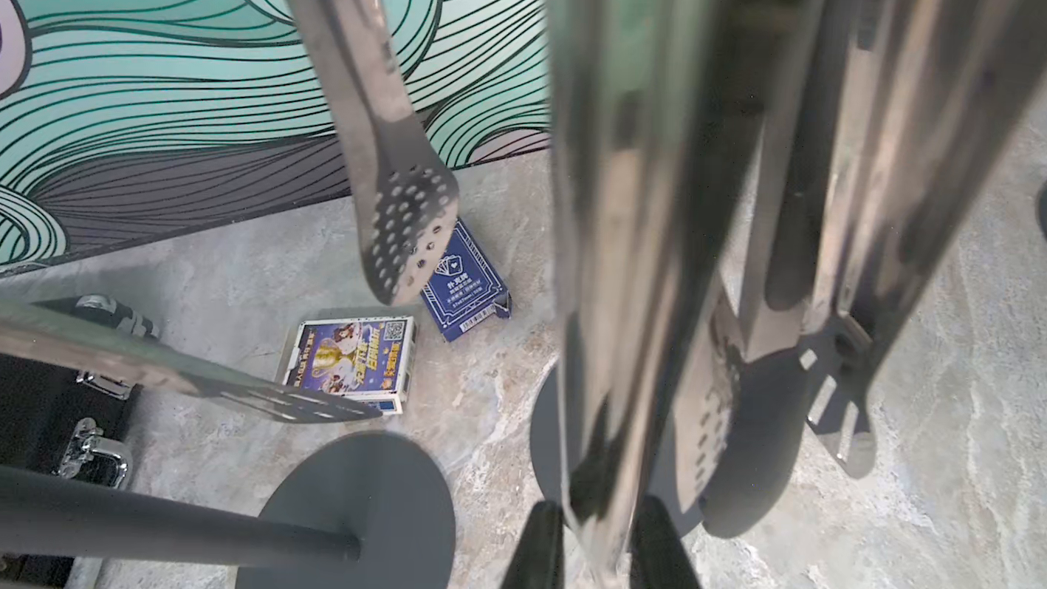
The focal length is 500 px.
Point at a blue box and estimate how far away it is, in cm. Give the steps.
Pixel: (464, 294)
Opposite edges: (427, 306), (490, 263)
Apparent size = √((490 − 427)² + (306 − 263)²) = 76 px
True size ≈ 5.9 cm
Distance from the camera = focal length × true size / apparent size = 500 × 5.9 / 76 = 38.8 cm
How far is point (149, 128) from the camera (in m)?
0.419
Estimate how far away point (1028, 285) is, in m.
0.401
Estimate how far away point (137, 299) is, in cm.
43.8
